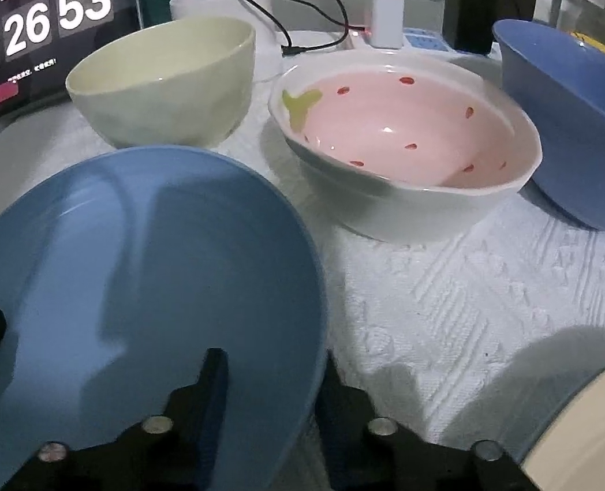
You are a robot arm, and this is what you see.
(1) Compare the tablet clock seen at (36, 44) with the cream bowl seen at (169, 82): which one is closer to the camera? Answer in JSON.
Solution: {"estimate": "cream bowl"}
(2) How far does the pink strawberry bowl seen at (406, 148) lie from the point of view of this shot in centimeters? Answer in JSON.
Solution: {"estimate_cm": 19.5}
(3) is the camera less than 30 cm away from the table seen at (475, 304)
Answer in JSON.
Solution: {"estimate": true}
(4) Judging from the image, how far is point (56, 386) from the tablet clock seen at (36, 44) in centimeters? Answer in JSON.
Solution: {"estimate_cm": 32.8}
